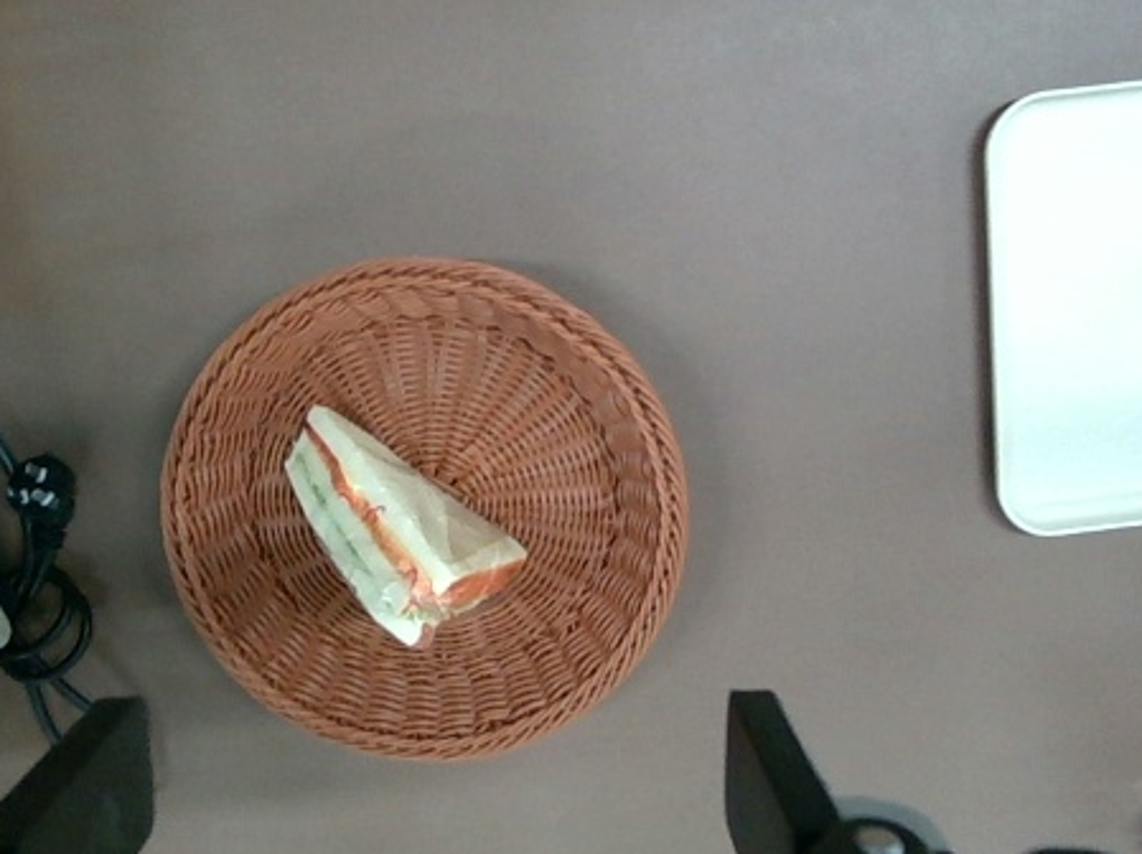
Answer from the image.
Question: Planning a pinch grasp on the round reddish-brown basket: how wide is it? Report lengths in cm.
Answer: 29.0 centimeters

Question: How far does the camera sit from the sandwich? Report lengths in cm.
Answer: 50.0 centimeters

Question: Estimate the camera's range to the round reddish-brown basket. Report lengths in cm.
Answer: 57.3 centimeters

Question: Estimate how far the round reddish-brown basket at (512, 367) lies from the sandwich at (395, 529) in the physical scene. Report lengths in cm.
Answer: 12.4 centimeters

